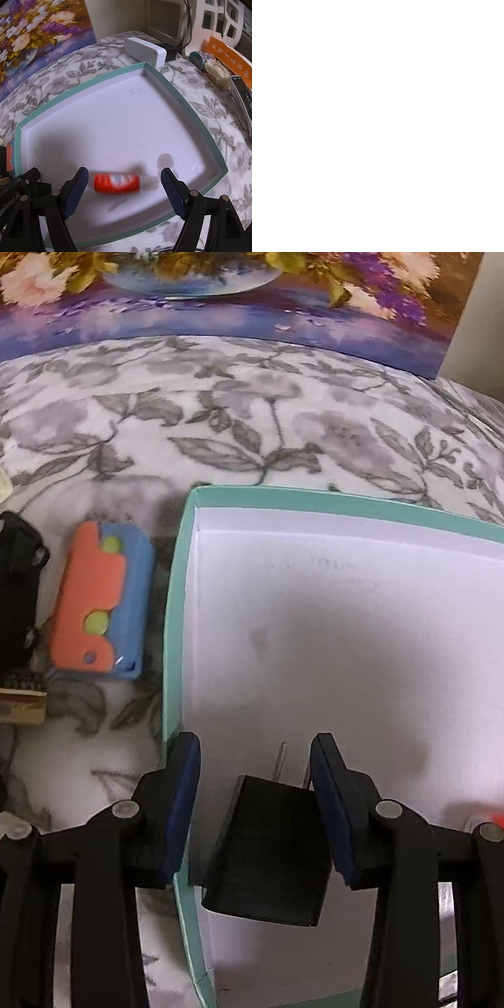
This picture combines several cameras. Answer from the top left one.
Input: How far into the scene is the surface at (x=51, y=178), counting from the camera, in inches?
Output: 5.7 in
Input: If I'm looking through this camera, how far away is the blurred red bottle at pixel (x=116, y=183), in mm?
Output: 124 mm
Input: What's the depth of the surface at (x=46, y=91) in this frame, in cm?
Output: 24.0 cm
